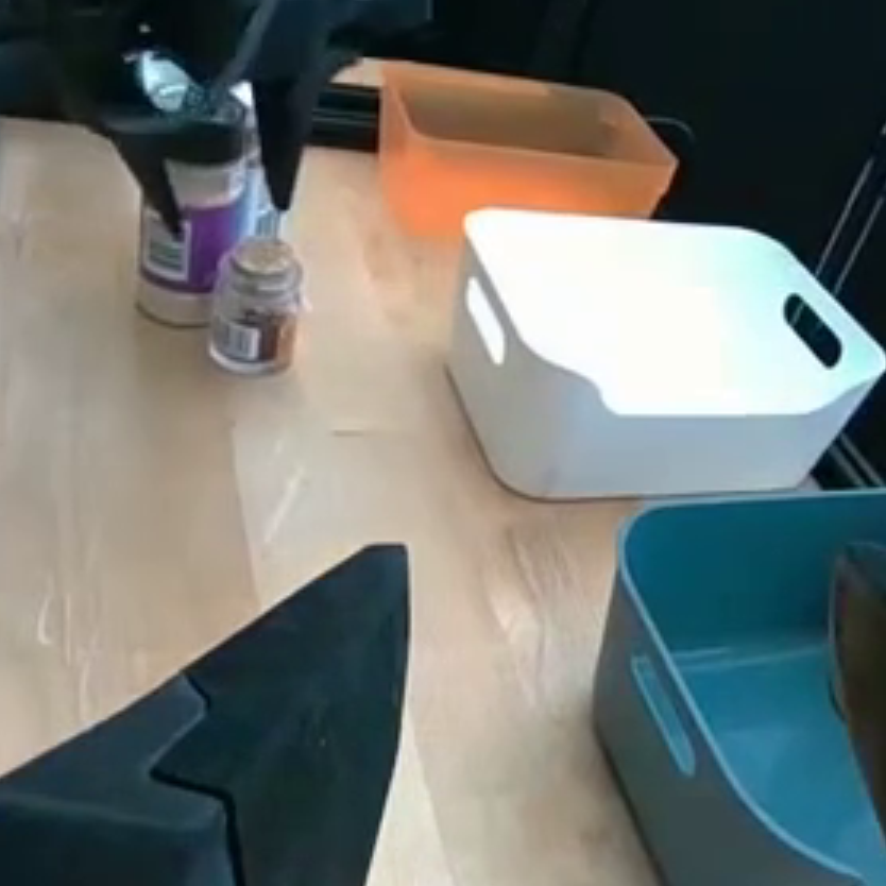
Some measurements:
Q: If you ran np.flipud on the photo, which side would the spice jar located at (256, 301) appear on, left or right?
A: left
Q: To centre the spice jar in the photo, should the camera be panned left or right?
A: left
